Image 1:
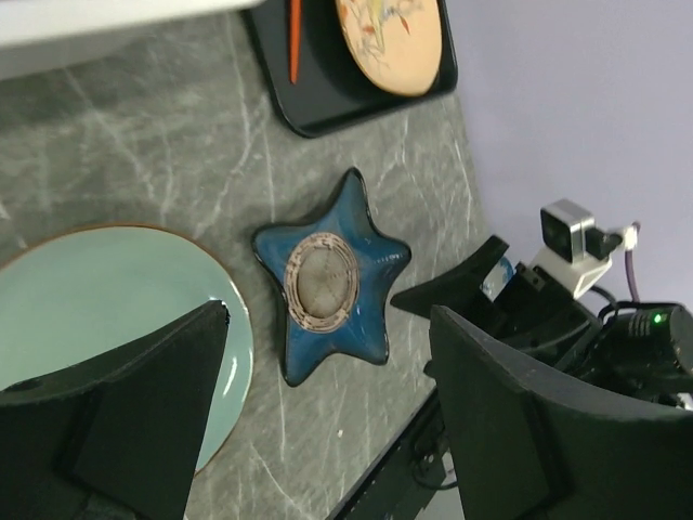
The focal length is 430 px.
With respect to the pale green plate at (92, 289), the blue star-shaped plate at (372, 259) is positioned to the right in the frame.
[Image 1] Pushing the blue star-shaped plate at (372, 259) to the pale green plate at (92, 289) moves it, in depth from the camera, closer
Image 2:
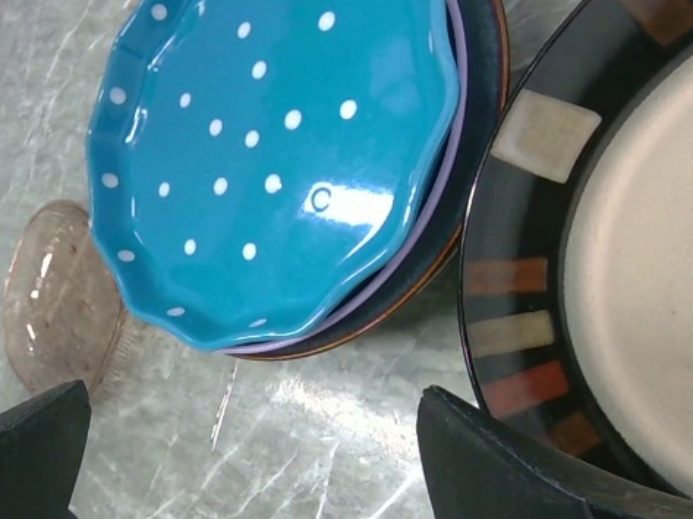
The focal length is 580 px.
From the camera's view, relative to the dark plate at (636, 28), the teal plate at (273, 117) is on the left.
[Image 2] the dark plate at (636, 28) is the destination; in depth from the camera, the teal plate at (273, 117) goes closer
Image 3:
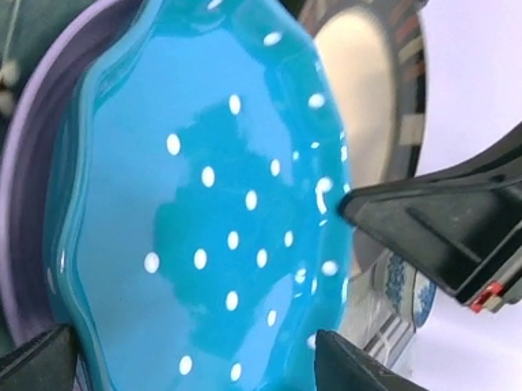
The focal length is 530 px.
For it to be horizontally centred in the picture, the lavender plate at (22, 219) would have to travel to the right.
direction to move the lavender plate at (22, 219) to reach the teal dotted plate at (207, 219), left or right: right
